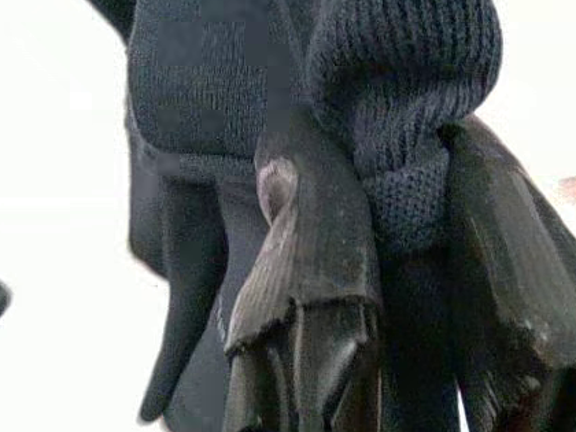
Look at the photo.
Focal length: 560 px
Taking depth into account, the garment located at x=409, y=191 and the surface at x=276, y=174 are 1.9 centimetres apart.
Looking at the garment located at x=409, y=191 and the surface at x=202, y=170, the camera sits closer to the garment located at x=409, y=191.
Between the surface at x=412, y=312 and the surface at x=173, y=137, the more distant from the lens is the surface at x=173, y=137.
